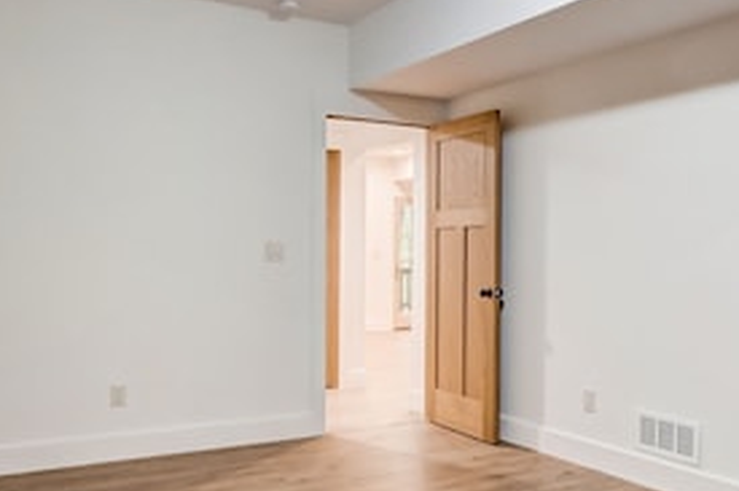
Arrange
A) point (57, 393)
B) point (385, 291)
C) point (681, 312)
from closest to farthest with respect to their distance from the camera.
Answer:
point (681, 312) → point (57, 393) → point (385, 291)

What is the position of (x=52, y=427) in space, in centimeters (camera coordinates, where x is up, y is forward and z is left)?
(-100, 471, 170)

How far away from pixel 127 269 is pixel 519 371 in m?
2.41

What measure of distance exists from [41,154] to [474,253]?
2585 millimetres

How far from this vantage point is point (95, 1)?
15.8 ft

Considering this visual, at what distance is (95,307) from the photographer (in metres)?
4.81

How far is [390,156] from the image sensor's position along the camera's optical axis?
36.3 ft

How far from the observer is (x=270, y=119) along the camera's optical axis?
208 inches

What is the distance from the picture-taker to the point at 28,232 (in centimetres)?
466

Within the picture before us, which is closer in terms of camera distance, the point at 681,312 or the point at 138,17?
the point at 681,312

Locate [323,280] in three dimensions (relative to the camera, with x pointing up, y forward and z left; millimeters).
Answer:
(-229, 5465, 277)

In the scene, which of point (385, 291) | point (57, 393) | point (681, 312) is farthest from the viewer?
point (385, 291)

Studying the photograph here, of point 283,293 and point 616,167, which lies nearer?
point 616,167

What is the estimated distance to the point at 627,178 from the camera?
432 cm

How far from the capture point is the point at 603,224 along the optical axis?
4.48 m

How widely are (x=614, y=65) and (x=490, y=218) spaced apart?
4.09 ft

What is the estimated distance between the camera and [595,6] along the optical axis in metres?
3.53

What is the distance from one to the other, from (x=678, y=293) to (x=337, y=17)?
9.05 ft

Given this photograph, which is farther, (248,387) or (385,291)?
(385,291)

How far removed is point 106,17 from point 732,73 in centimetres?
338

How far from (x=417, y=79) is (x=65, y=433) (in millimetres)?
2896

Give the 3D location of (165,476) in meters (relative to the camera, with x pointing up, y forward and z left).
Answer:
(-1.22, 4.50, 1.06)

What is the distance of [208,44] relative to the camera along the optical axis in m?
5.12
